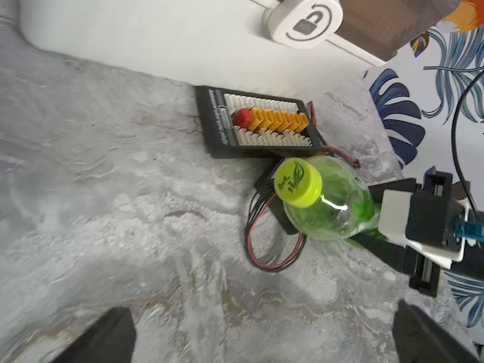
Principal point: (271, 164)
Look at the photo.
Output the position of the green bottle minus the position of the fingertips, along camera axes x right, y down, z forward, in cm.
(5.0, -1.0, 13.7)
